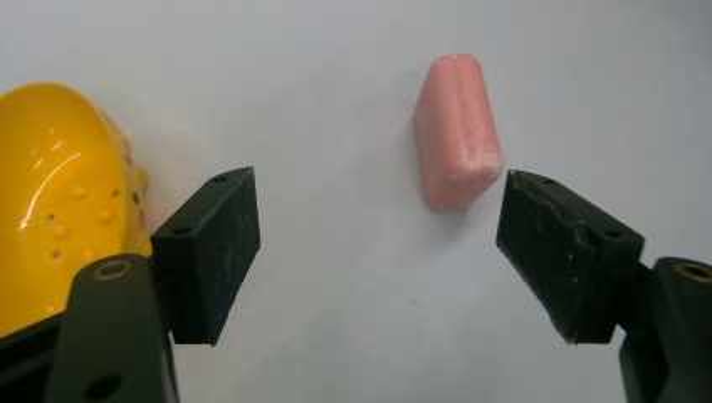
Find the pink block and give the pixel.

column 455, row 130

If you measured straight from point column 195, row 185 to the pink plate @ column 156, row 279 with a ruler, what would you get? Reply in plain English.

I can't tell, because I don't see any pink plate.

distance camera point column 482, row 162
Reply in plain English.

Point column 482, row 162 sits 17.5 centimeters from the camera.

